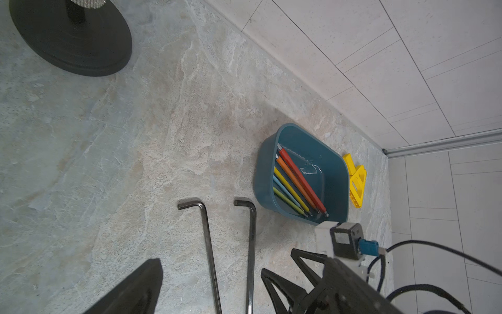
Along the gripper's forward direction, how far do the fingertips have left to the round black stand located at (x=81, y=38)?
Approx. 18.7 centimeters
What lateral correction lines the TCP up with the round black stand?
19.3 centimeters to the left
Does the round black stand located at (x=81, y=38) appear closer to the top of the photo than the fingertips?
Yes
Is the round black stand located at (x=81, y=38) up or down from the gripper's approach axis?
Up
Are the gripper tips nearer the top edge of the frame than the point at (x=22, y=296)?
Yes
